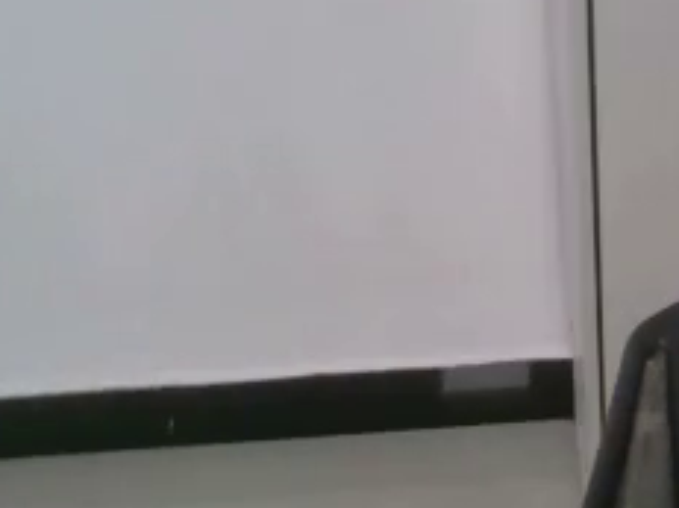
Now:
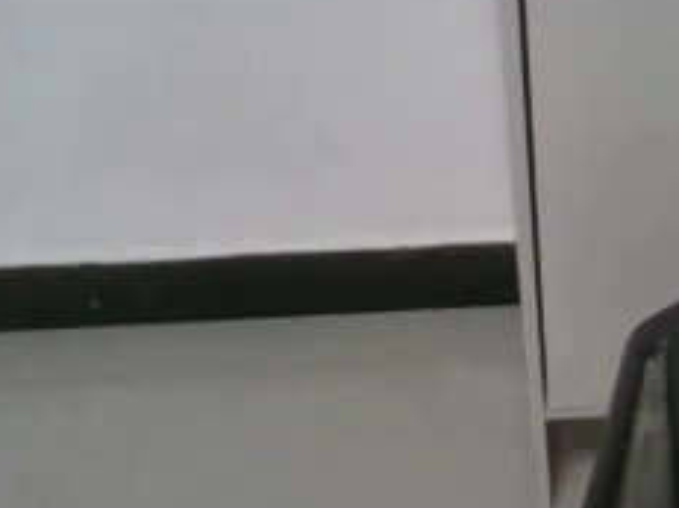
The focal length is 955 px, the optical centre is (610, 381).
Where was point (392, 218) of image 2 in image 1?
[452, 337]
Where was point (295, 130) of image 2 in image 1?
[368, 259]
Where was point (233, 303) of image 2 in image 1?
[303, 420]
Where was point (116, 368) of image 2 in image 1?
[193, 482]
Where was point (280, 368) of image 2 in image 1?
[346, 479]
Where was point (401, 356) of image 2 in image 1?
[459, 466]
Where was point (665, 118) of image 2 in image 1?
out of view
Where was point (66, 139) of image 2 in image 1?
[162, 271]
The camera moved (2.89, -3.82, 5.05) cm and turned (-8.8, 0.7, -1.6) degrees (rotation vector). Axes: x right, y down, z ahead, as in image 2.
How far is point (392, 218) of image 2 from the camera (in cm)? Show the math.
Same point in image 1: (452, 337)
Lens distortion: small
Corrected for the turn = (452, 337) rotated by (8.8, -0.7, 1.6) degrees = (440, 183)
Parallax in x = 440 - 392 = 48 px
Pixels from centre = 440 - 610 = -170 px
Depth = (focal length × move right - pixels from centre × move ahead) / parallax = (955 × 2.89 - (-170) × 5.05) / 48 = (2759.95 - (-858.5)) / 48 = 3618.45 / 48 = 75.4 cm
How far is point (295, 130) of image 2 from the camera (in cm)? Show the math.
Same point in image 1: (368, 259)
Lens distortion: small
Corrected for the turn = (368, 259) rotated by (8.8, -0.7, 1.6) degrees = (353, 98)
Parallax in x = 353 - 295 = 58 px
Pixels from centre = 353 - 610 = -257 px
Depth = (focal length × move right - pixels from centre × move ahead) / parallax = (955 × 2.89 - (-257) × 5.05) / 58 = (2759.95 - (-1297.85)) / 58 = 4057.8 / 58 = 70.0 cm
